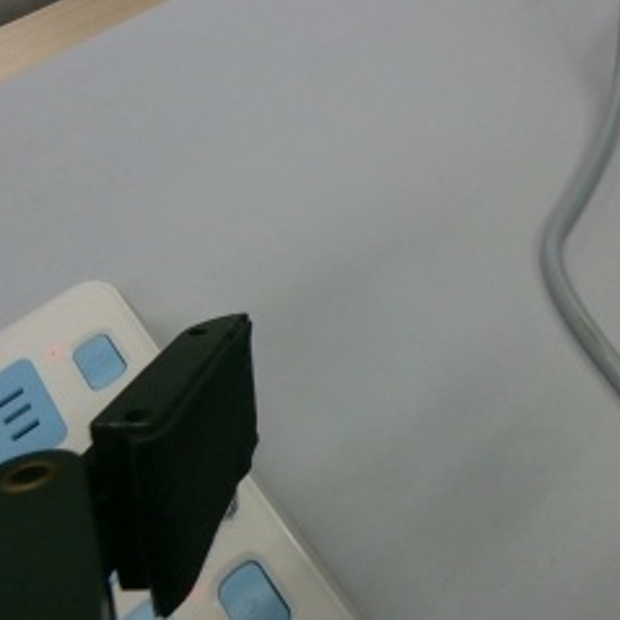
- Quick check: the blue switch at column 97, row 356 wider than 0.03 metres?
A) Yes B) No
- B
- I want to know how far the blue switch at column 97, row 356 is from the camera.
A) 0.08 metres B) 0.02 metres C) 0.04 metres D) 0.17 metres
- D
